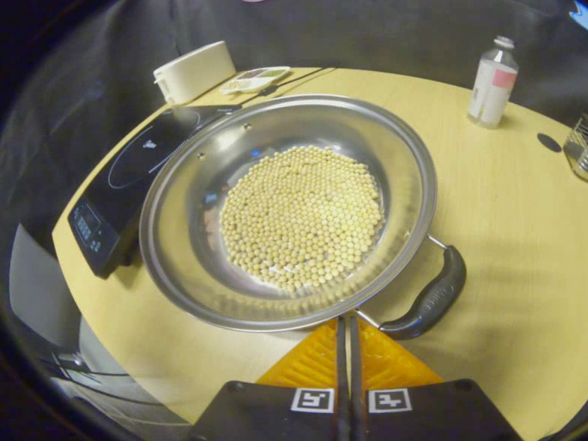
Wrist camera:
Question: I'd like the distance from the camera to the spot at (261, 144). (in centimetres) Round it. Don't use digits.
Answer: twenty-nine centimetres

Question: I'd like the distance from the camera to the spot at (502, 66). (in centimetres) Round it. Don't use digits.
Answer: seventeen centimetres

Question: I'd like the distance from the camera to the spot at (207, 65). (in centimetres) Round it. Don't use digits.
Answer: fifty-one centimetres

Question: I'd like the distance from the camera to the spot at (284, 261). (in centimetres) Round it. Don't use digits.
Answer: twenty-two centimetres

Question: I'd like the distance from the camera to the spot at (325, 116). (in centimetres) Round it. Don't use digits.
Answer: twenty-five centimetres

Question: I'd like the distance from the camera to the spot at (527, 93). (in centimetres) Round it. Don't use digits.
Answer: twenty-six centimetres

